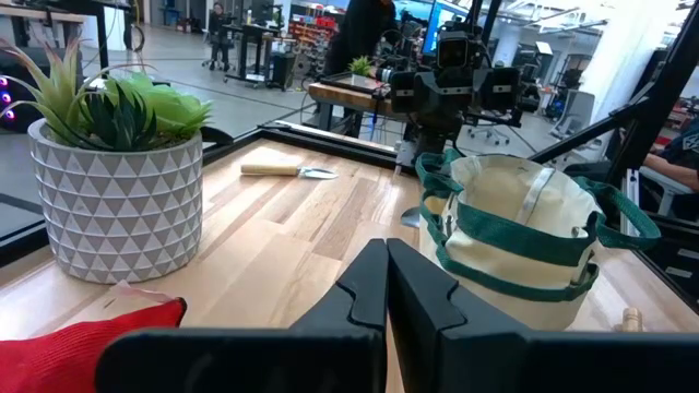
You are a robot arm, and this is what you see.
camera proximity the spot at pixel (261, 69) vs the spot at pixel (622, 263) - the spot at pixel (622, 263)
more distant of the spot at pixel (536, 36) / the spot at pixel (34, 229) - the spot at pixel (536, 36)
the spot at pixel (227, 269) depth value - 0.35 m
